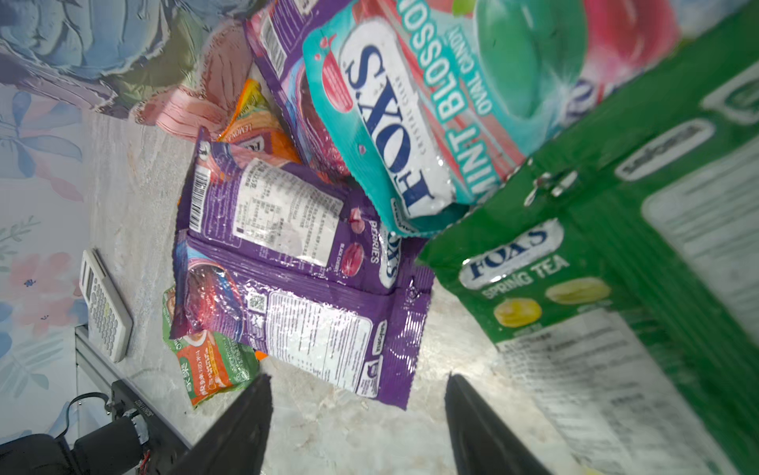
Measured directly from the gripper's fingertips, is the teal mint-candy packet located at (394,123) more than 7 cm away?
yep
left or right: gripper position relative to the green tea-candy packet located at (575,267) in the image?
left
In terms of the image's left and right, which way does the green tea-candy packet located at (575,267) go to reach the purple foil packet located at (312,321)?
left
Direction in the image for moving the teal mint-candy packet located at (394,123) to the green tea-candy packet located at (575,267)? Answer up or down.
down
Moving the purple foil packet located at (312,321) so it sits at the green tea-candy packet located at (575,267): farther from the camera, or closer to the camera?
closer
